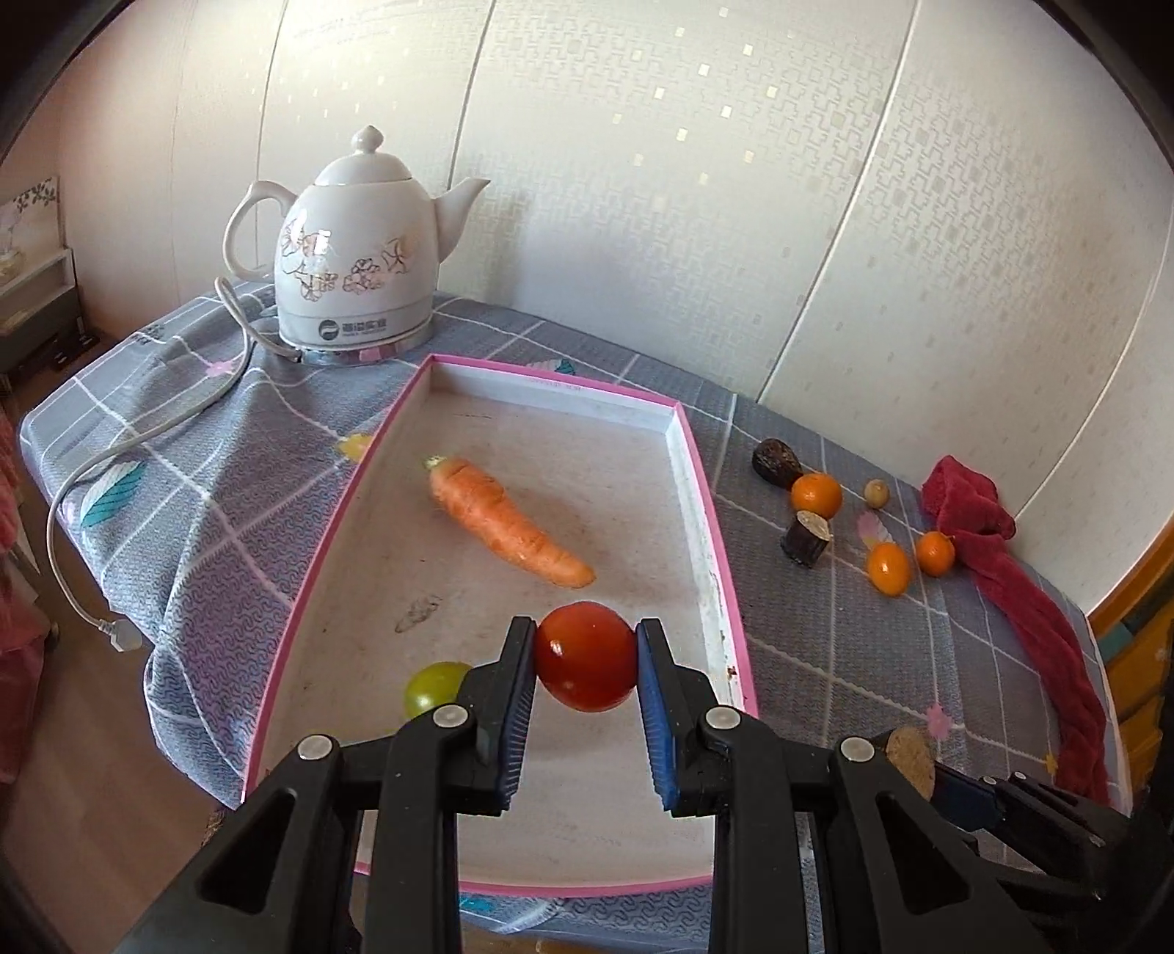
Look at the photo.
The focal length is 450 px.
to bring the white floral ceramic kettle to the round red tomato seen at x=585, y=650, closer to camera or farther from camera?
closer
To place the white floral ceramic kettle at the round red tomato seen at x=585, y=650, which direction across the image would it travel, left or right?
right
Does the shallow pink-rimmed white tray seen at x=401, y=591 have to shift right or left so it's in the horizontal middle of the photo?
right
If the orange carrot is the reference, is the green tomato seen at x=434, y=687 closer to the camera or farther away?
closer
